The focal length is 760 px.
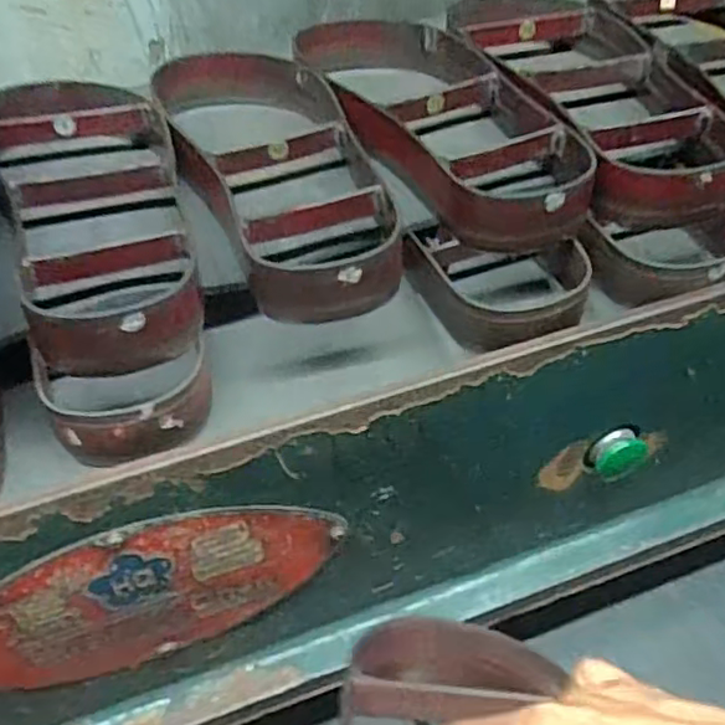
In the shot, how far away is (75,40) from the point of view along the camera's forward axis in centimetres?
134.2

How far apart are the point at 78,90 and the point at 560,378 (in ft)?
1.253

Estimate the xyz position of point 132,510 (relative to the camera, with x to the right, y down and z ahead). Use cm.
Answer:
(-11.5, 7.4, 38.1)

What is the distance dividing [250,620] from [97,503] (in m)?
0.162

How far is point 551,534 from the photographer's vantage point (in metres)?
0.549

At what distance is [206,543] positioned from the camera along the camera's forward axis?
418 millimetres

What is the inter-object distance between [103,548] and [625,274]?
1.117ft

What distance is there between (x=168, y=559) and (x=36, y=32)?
1.201m

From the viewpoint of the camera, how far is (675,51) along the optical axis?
54.2 cm

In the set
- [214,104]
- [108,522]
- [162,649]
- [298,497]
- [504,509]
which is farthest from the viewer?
[214,104]

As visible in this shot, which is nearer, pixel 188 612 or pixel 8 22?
pixel 188 612

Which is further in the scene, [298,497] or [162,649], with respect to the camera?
[162,649]

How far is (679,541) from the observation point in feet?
1.910

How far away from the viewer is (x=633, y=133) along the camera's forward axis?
480mm

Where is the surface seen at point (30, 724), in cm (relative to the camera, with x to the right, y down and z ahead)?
(-20.7, 22.5, 47.4)

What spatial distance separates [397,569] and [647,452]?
186 mm

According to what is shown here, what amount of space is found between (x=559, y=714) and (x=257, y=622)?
0.289m

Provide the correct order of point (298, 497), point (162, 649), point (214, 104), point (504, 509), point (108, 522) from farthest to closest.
point (214, 104)
point (504, 509)
point (162, 649)
point (298, 497)
point (108, 522)

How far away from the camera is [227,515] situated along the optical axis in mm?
412

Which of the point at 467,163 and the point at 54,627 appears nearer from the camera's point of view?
the point at 54,627

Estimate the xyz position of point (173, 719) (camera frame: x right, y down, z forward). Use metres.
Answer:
(-0.122, 0.230, 0.491)

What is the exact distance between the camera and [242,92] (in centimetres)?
56.9

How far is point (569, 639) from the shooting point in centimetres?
63.3
